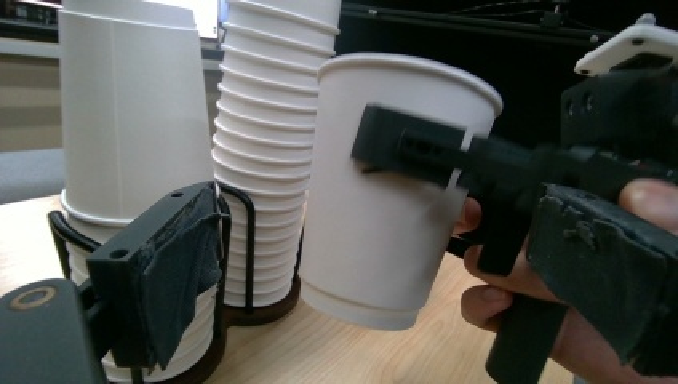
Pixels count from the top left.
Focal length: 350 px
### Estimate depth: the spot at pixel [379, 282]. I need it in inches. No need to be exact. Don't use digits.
Six inches

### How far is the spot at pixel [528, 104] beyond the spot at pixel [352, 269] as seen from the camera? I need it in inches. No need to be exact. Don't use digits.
Thirty-four inches

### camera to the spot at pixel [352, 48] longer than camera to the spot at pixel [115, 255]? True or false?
True

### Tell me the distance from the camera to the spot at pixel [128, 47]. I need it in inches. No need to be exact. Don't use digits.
Six inches

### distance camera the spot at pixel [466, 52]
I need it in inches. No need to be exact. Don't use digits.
Forty-two inches

